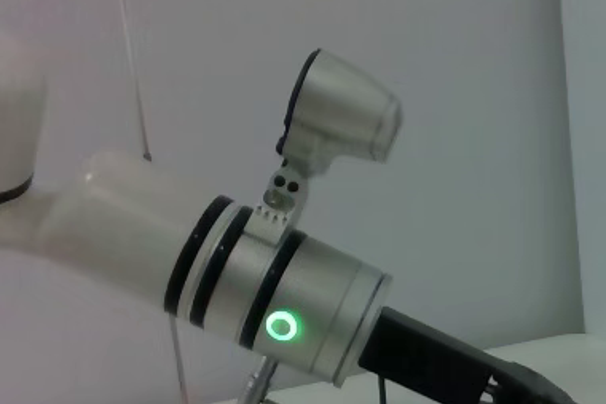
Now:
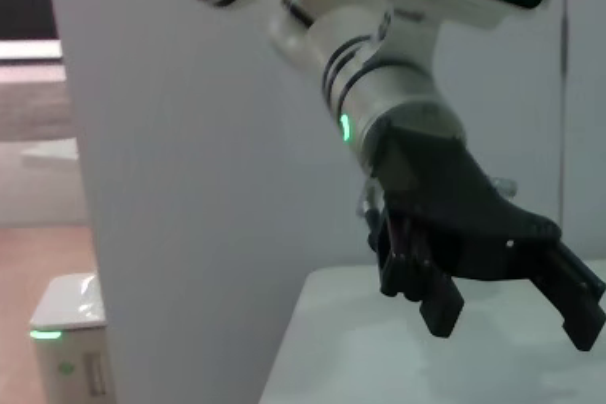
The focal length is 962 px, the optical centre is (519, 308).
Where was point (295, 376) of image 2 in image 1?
out of view
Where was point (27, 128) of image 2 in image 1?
out of view
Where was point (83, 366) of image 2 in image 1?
out of view
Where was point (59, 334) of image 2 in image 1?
out of view
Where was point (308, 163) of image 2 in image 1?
out of view
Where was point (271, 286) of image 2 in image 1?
out of view
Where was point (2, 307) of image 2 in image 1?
out of view
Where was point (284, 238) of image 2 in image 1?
out of view
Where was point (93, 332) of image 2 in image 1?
out of view
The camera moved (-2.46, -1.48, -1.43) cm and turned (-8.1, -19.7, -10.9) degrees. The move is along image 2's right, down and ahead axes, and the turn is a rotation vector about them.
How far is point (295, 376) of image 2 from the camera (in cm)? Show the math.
Match in image 1: out of view, so can't triangulate
Depth by eye ~ 62.2 cm
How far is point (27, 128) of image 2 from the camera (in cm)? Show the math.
Match in image 1: out of view, so can't triangulate
Depth by eye ~ 253.8 cm
